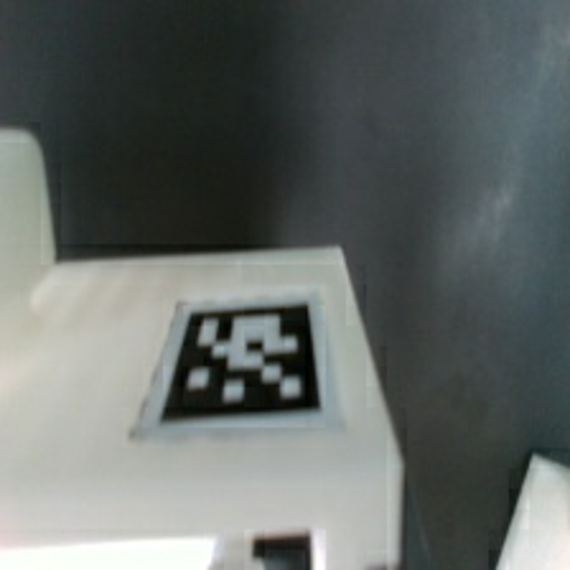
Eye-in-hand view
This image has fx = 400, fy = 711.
Let me know the depth of point 423,528.
a. 3 in b. 5 in
b
Give me the direct distance from point 298,215 to point 136,59.
a. 4 in b. 19 in c. 2 in d. 9 in
c
What's the as-the-crow-flies distance from point 156,209 to point 85,77? No need to be exact.
1 in
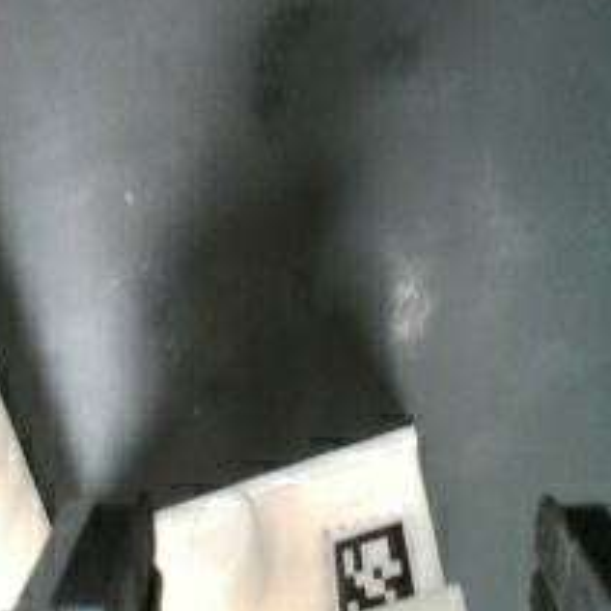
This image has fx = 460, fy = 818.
Let me know the depth of point 221,27.
a. 18 in b. 7 in c. 11 in d. 4 in
d
Give me the direct distance from point 348,299 to point 221,27.
a. 2 in b. 4 in
a
What's the as-the-crow-flies distance from point 369,537 to point 56,183? No need to be exact.
4 in
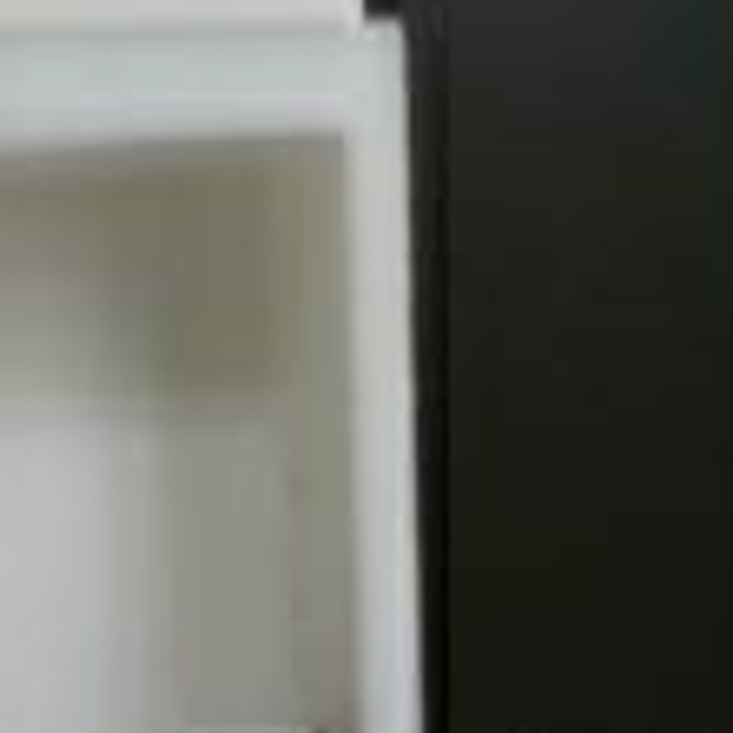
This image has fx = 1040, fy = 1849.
Let me know the depth of point 538,617.
a. 4 in b. 8 in c. 12 in d. 6 in
b
Give me the direct distance from point 729,558 to point 538,617.
a. 4 in b. 2 in c. 16 in d. 8 in
b
What's the as-the-crow-flies distance from point 670,227 to point 452,346? No need to be exact.
2 in
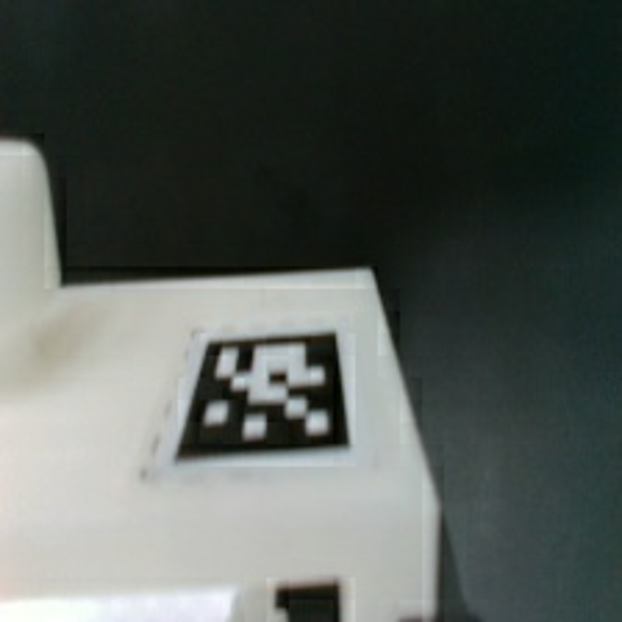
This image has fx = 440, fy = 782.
Let me know the depth of point 442,437.
a. 4 in b. 2 in c. 7 in
a
Give me the direct distance from point 54,131 to point 420,356.
a. 3 in b. 5 in c. 8 in d. 11 in
a
What's the as-the-crow-flies distance from point 445,454 to point 587,90?
a. 7 in b. 4 in c. 2 in
c
